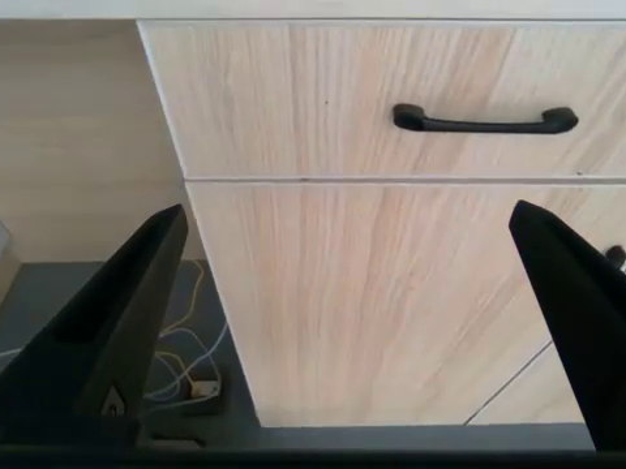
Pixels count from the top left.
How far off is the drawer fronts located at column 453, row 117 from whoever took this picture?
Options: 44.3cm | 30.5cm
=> 30.5cm
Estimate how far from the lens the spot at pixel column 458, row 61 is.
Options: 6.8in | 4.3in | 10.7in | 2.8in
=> 10.7in
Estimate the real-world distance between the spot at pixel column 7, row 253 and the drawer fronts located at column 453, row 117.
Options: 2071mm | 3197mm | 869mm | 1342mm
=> 1342mm
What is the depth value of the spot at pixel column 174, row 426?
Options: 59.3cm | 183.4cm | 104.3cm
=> 104.3cm
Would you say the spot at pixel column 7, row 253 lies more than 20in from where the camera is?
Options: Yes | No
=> Yes
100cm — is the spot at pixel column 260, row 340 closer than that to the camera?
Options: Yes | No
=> Yes
